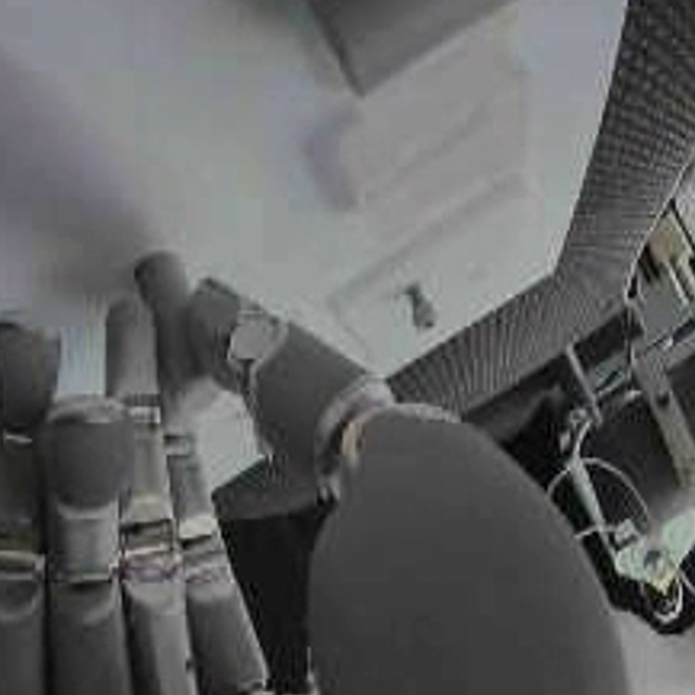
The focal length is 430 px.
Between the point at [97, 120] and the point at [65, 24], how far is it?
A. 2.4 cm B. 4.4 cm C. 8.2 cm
A

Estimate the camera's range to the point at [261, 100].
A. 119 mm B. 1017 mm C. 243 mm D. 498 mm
A

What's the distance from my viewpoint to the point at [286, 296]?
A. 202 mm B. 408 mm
A

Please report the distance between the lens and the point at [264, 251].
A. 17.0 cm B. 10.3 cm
A

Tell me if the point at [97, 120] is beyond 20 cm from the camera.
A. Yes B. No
B

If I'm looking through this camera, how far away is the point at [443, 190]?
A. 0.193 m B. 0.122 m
A

